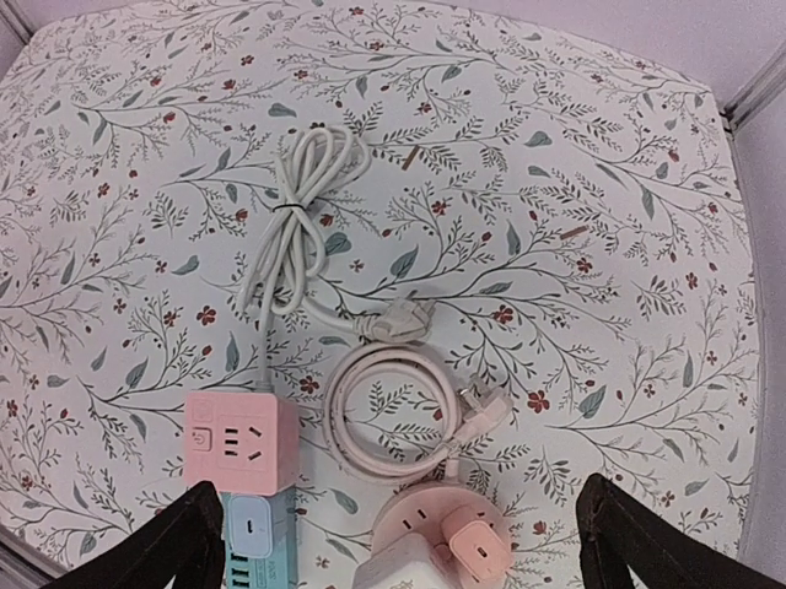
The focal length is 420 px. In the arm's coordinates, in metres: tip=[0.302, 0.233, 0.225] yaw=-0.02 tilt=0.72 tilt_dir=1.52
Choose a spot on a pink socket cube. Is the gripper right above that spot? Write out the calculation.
Pink socket cube: pixel (241, 435)
Where the gripper would land: (392, 443)
Offset right in the picture ≈ -0.085 m
Offset up in the picture ≈ 0.010 m
Picture right, in the arm's axes = (cos(yaw), sin(yaw)) = (cos(-0.02), sin(-0.02)) = (1.000, -0.020)
Picture up, in the arm's axes = (-sin(yaw), cos(yaw)) = (0.020, 1.000)
Move = offset right · picture right + offset up · picture up = -0.085 · (1.000, -0.020) + 0.010 · (0.020, 1.000) = (-0.085, 0.012) m
Goal = tip + move = (0.302, 0.233) + (-0.085, 0.012) = (0.217, 0.245) m
Distance to move = √((-0.085)² + 0.012²) = 0.086 m
Lined up (within 0.02 m)? 0.086 ≥ 0.02, so no
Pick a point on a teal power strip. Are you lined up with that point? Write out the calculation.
Teal power strip: pixel (274, 571)
Where the gripper would land: (392, 443)
Offset right in the picture ≈ -0.086 m
Offset up in the picture ≈ -0.095 m
Picture right, in the arm's axes = (cos(yaw), sin(yaw)) = (cos(-0.02), sin(-0.02)) = (1.000, -0.020)
Picture up, in the arm's axes = (-sin(yaw), cos(yaw)) = (0.020, 1.000)
Move = offset right · picture right + offset up · picture up = -0.086 · (1.000, -0.020) + (-0.095) · (0.020, 1.000) = (-0.088, -0.093) m
Goal = tip + move = (0.302, 0.233) + (-0.088, -0.093) = (0.214, 0.140) m
Distance to move = √((-0.088)² + (-0.093)²) = 0.128 m
Lined up (within 0.02 m)? 0.128 ≥ 0.02, so no
